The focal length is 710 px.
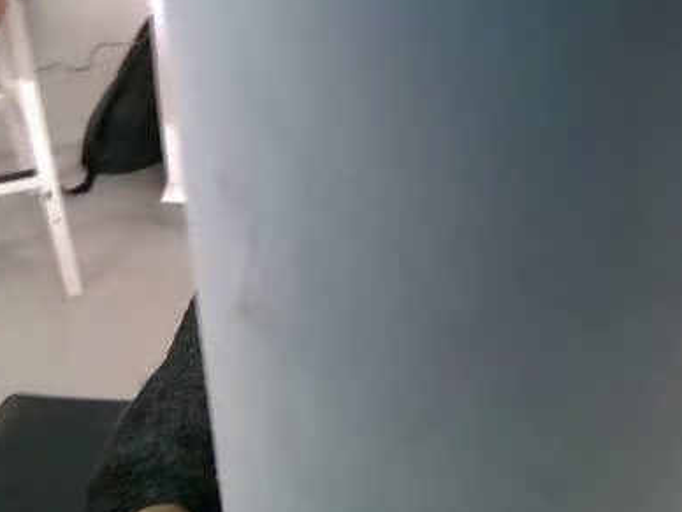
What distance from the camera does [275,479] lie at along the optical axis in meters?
0.061

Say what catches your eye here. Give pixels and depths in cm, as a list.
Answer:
- white stool [44, 162]: 119.7 cm
- leg [519, 212]: 4.4 cm

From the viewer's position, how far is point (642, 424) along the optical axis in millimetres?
50

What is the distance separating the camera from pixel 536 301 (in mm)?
47

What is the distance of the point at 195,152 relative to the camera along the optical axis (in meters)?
0.057

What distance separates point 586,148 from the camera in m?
0.042

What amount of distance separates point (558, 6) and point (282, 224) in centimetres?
2.4

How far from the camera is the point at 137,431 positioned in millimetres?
67

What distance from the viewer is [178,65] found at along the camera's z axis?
0.189 ft

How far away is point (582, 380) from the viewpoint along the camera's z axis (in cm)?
4.9

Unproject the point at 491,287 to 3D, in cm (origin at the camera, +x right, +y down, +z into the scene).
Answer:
(1.0, 0.2, 4.7)

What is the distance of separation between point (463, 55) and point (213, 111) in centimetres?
2.1

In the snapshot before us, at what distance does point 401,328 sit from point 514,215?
0.011 meters

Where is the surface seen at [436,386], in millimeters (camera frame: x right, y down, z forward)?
(7, 9, 51)

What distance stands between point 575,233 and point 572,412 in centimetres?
1.4
